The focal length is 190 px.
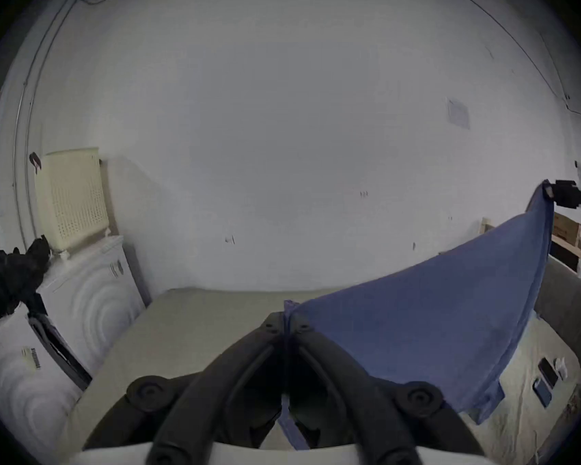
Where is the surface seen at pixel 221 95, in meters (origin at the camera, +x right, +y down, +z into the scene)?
(-0.301, -0.605, 0.678)

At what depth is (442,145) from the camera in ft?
2.540

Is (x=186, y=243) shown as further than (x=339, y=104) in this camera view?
Yes

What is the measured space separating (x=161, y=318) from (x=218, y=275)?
371mm

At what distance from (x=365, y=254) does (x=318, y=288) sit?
306 millimetres

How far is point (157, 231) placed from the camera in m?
0.872

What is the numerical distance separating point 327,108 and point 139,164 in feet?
3.102

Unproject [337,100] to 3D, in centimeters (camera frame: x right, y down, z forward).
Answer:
(20.7, -58.0, 71.1)

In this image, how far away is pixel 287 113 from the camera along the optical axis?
0.725 m

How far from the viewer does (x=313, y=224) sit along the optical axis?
2.911ft

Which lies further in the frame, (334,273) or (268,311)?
(334,273)

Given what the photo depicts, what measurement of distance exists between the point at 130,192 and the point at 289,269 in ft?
3.130

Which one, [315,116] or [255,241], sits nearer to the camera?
[315,116]

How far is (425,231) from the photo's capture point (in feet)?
3.029

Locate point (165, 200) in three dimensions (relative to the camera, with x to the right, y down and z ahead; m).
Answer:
(-0.617, -0.160, 0.822)

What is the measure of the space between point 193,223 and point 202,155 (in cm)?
32.5

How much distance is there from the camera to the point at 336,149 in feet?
2.570

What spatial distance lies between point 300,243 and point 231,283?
42.8 cm

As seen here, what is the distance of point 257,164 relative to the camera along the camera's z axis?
31.17 inches

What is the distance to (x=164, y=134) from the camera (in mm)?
716

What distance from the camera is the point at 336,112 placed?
729 mm
